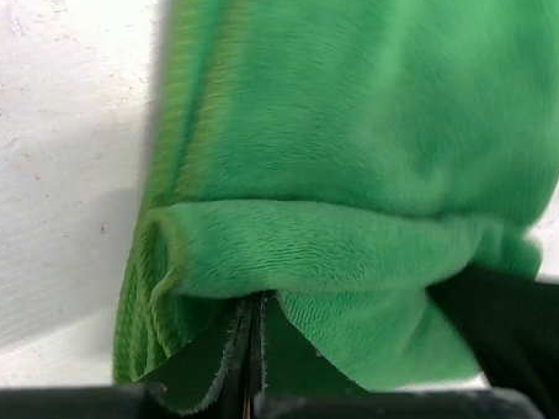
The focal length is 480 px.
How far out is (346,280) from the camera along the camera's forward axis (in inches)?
5.64

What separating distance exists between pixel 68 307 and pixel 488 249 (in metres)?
0.15

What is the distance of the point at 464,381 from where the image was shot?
0.22 meters

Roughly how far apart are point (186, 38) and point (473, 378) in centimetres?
20.1

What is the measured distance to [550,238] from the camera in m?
0.25

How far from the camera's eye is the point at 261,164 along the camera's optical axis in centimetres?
13.8

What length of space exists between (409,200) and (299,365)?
9.4 cm

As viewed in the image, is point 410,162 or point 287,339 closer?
point 287,339

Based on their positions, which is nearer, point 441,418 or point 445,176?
point 441,418

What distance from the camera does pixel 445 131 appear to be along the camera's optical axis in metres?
0.16

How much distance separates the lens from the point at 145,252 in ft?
0.42

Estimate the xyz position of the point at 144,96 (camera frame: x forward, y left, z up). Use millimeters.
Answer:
(128, 36, 30)

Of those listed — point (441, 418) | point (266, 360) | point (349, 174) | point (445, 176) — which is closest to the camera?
point (441, 418)

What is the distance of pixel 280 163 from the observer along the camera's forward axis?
0.458 feet

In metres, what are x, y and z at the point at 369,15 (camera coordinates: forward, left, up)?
(0.134, -0.026, 0.055)

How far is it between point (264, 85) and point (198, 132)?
0.02 metres

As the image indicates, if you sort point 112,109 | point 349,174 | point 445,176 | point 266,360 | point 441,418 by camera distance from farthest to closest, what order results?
point 445,176 > point 349,174 > point 112,109 > point 266,360 > point 441,418

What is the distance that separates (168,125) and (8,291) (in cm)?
6.5

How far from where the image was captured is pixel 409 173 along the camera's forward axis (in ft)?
0.53

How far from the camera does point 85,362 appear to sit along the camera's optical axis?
15.7cm

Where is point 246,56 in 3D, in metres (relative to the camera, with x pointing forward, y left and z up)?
(0.126, 0.009, 0.040)

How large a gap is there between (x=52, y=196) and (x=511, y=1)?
152 millimetres

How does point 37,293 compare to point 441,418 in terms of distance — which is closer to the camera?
point 441,418
